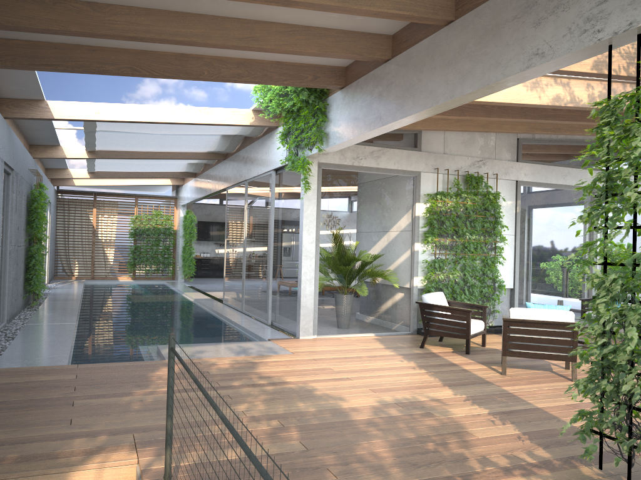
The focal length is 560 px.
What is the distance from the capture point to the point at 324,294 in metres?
8.44

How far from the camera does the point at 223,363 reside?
6390 millimetres

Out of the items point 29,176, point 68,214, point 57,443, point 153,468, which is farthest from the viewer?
point 68,214

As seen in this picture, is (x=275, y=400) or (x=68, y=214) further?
(x=68, y=214)

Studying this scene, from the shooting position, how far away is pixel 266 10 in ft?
16.9

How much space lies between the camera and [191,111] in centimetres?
891

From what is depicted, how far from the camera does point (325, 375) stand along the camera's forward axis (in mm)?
5950

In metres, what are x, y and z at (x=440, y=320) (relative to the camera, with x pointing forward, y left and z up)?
(7.60, -1.64, -1.10)

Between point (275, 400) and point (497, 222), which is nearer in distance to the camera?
point (275, 400)

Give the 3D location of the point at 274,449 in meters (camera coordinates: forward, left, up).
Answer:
(3.74, 0.31, -1.42)

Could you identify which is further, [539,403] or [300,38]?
[300,38]

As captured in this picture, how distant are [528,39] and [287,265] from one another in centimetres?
584

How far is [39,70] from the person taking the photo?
19.1 ft

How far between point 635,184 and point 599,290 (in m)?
0.68

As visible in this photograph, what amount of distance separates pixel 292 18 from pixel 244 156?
251 inches

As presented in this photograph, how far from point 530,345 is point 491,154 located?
14.5ft

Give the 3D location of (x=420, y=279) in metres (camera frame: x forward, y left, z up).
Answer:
(9.07, -1.64, -0.64)

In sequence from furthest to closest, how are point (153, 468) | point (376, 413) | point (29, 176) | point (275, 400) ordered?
1. point (29, 176)
2. point (275, 400)
3. point (376, 413)
4. point (153, 468)

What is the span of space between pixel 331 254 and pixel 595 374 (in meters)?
5.27

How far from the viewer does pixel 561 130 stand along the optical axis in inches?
375

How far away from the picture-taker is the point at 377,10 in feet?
15.2

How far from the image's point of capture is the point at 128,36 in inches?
195

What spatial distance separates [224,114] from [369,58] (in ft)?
12.6
